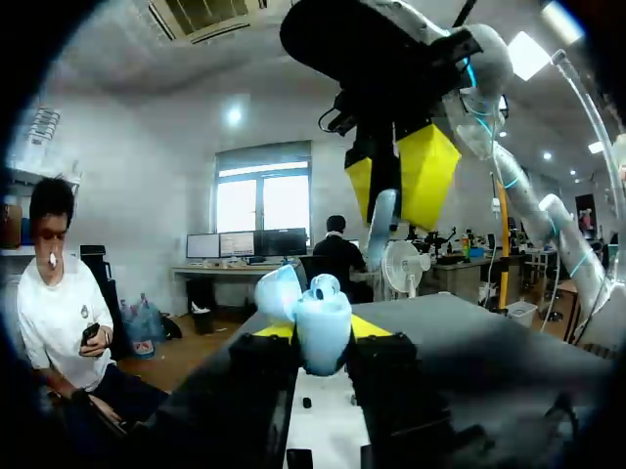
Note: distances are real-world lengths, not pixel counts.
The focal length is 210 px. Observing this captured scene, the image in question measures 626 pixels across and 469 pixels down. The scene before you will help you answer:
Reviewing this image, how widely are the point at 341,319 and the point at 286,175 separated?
3234 mm

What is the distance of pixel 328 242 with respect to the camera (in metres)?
1.874

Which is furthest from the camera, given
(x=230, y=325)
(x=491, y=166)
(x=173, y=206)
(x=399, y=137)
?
(x=491, y=166)

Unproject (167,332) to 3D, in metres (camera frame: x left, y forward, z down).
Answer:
(1.595, 1.516, 0.969)

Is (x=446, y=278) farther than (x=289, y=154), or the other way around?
(x=289, y=154)

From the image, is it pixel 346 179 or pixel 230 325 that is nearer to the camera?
pixel 230 325

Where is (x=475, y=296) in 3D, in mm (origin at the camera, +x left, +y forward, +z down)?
(-1210, 1243, 453)

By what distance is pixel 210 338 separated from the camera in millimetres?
1721

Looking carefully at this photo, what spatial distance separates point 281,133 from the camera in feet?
9.058

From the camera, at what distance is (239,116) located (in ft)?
8.392

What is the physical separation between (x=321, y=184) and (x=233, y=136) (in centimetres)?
161.4

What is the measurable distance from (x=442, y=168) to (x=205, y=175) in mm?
3650

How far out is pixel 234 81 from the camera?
2336 mm

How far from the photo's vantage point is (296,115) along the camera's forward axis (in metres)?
2.582

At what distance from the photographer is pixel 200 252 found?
2.496 m

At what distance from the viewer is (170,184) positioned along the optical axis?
221.9cm

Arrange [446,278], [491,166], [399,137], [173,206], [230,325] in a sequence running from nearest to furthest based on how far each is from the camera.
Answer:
[399,137], [446,278], [230,325], [173,206], [491,166]

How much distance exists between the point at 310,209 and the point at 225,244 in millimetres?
1308

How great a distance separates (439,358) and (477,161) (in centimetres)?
382.9

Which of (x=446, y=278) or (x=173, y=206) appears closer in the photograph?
(x=446, y=278)

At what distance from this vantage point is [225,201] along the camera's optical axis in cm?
309.7

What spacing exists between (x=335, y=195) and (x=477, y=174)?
253.6 centimetres

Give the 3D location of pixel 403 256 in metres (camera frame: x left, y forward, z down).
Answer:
(-0.500, 1.196, 0.107)
